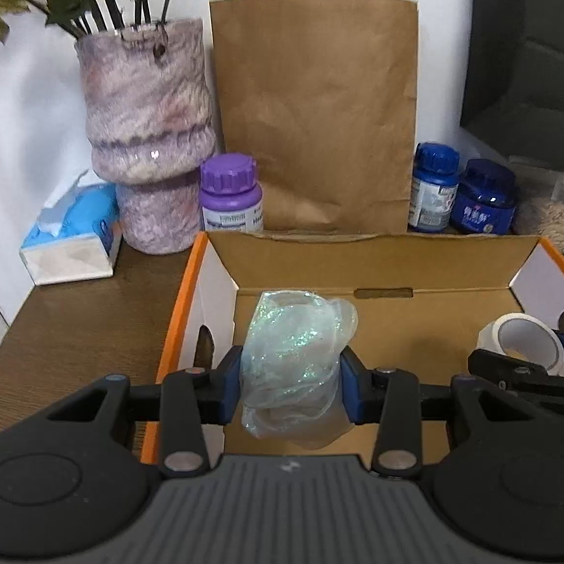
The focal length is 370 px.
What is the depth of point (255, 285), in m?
0.325
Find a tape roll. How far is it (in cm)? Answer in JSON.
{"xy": [520, 336], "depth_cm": 18.5}
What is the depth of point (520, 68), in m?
0.252
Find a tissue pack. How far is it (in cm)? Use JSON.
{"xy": [80, 250], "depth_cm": 32.1}
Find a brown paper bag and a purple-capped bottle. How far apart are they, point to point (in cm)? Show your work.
Brown paper bag: pixel (317, 74), depth: about 30.2 cm
Purple-capped bottle: pixel (230, 193), depth: about 31.9 cm
Difference in the image plane: about 13.6 cm
Depth difference = 31.9 - 30.2 = 1.7 cm
Distance = sqrt(difference in the image plane^2 + depth difference^2) = sqrt(13.6^2 + 1.7^2) = 13.7 cm
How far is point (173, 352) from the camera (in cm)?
19.3
